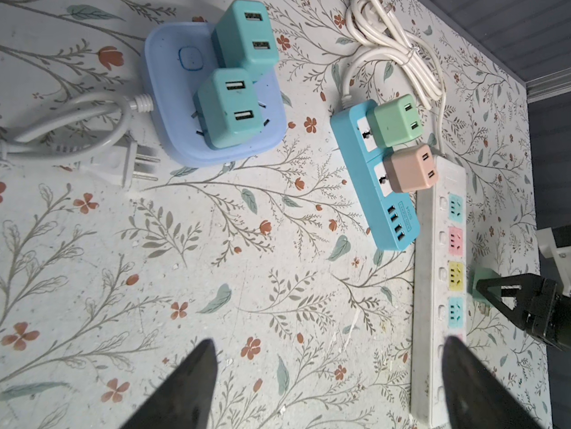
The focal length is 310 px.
[request] If this photo were turned upside down, which would then appear higher in it: the light blue hub at pixel <176, 130> or the plug at pixel <482, 275>?
[reply] The plug.
[request] If a cloth is pulled across the picture starting from the right edge, which gets covered first: the plug at pixel <482, 275> or the light blue hub at pixel <176, 130>?
[reply] The plug.
[request] Which half of a non-mirrored copy of this photo contains the plug at pixel <482, 275>, right or left?
[reply] Right.
[request] First claim: the plug at pixel <482, 275> is closer to the camera than the light blue hub at pixel <176, 130>. Second claim: the light blue hub at pixel <176, 130> is closer to the camera than the plug at pixel <482, 275>. Which should be rejected, the first claim or the second claim?
[reply] The first claim.
[request] Starting at the camera, which would the arm touch after the longer straight move, the light blue hub at pixel <176, 130> or the plug at pixel <482, 275>?
[reply] The plug.
